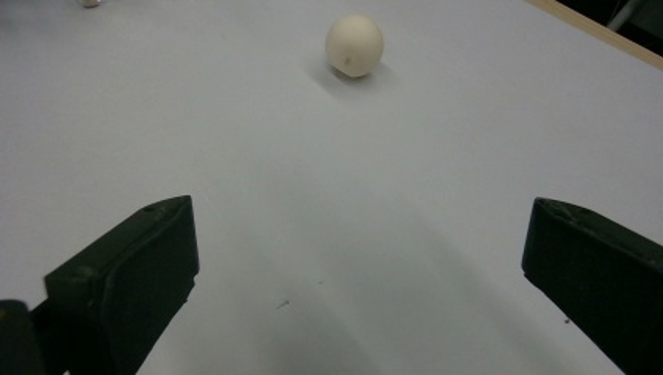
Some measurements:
1. From where this photo was taken, how far away is the spot at pixel <282, 230>?
16.7 centimeters
2. From where this photo was taken, how far away is the spot at pixel <401, 41>?
27.8 centimeters
3. From where this photo was taken, how far away is the spot at pixel <302, 227>?
16.9 centimeters
4. From where this photo was taken, how far away is the spot at pixel <496, 260>?
17.3 centimeters
5. From where this photo was taken, how far away is the spot at pixel <133, 69>?
21.9 centimeters
6. From where this photo was taken, how far away is the spot at pixel <138, 47>?
23.2 centimeters
